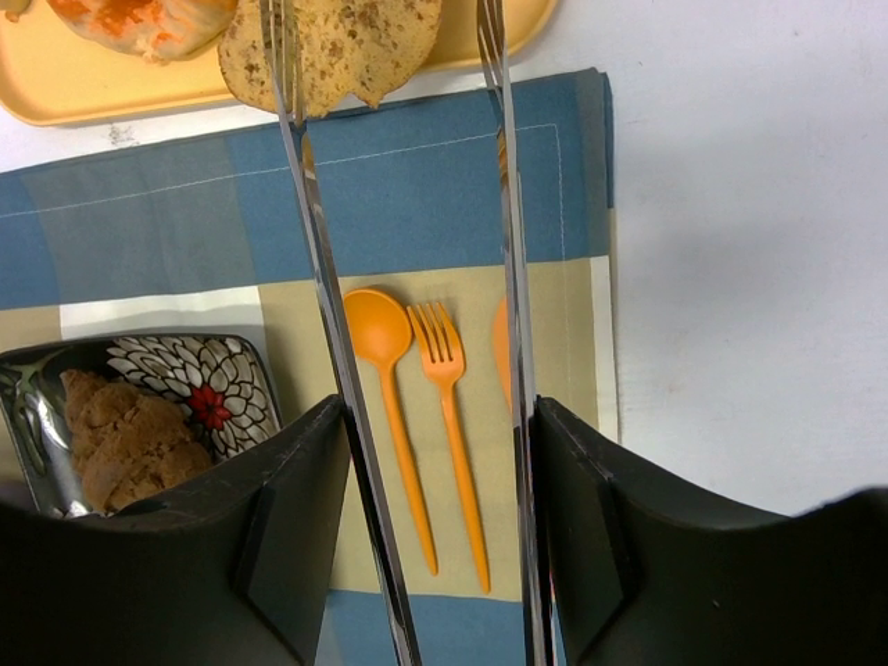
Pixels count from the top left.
To get the yellow tray at (x=60, y=79) out of the picture by the longest sideways route, do I slide it right or left? right
Should someone behind the camera, looking the same way, grab the yellow tray at (x=60, y=79) with their left or right hand to avoid reaching across their body? left
